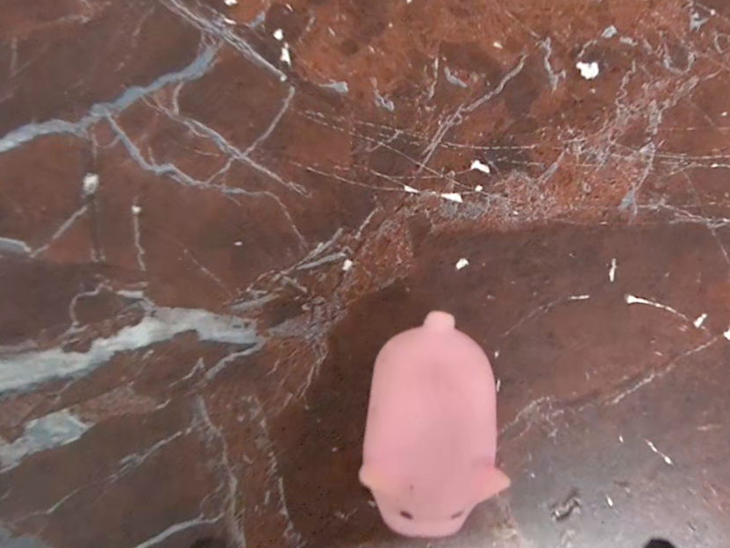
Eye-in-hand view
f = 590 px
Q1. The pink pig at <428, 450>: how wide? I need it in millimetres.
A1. ~30 mm.

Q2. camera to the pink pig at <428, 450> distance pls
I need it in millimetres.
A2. ~131 mm.

